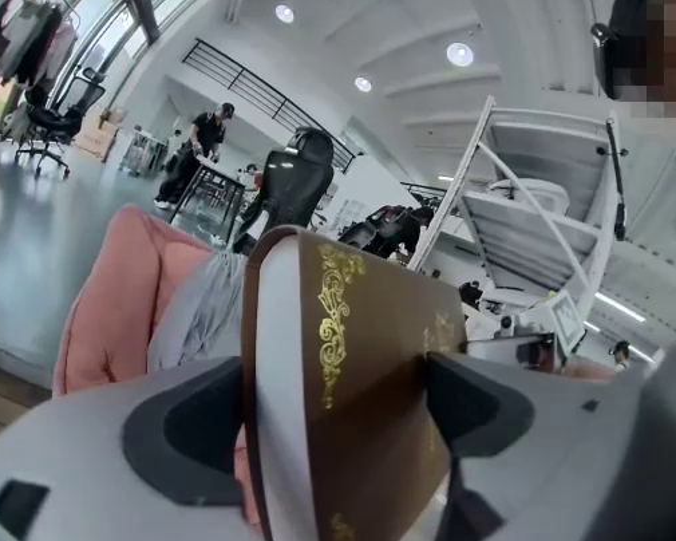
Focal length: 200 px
Checking: how far is pixel (157, 209) from my camera right now? A rough figure will do.
approximately 193 cm
Estimate the true distance between pixel (157, 209) and pixel (418, 87). A rough figure will do.
approximately 638 cm
Compare the depth of pixel (291, 103) and pixel (418, 87); which is closer to the camera?
pixel (418, 87)
Which is the closer of the two, pixel (418, 106) or pixel (303, 157)?
pixel (303, 157)
the depth at pixel (285, 210)? A rough figure will do.
approximately 106 cm
How far does pixel (267, 221) lie from the point of view of this shot? A rough figure will do.
approximately 103 cm
Measure the straight-line distance from pixel (418, 106) to pixel (285, 210). A rough figure will do.
approximately 631 cm
